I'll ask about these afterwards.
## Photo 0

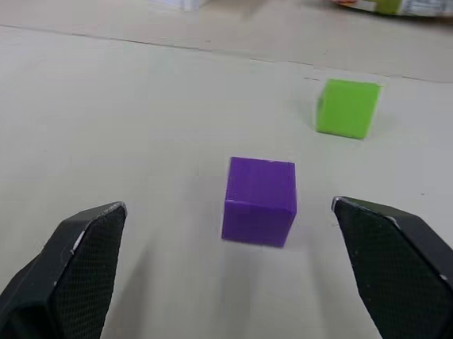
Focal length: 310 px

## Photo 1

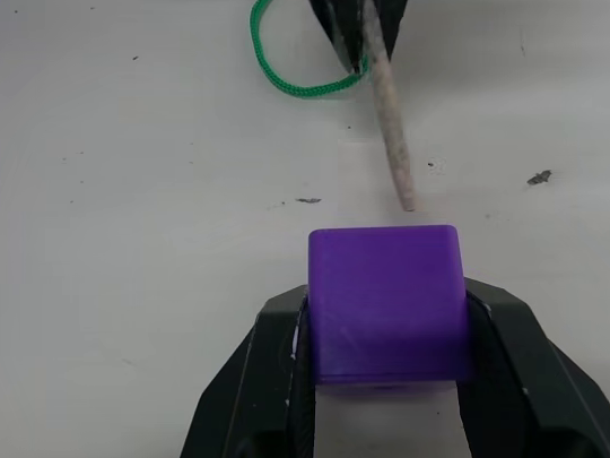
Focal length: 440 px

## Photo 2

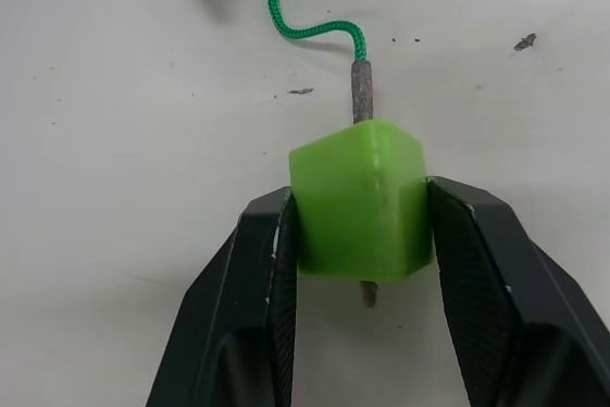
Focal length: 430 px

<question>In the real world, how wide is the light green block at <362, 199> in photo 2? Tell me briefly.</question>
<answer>Roughly 2.7 centimetres.</answer>
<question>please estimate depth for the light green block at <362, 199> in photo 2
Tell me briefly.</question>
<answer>The camera is 8.1 centimetres from the light green block at <362, 199> in photo 2.</answer>
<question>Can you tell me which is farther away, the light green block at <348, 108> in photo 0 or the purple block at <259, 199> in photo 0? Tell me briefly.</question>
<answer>The light green block lies farther out.</answer>
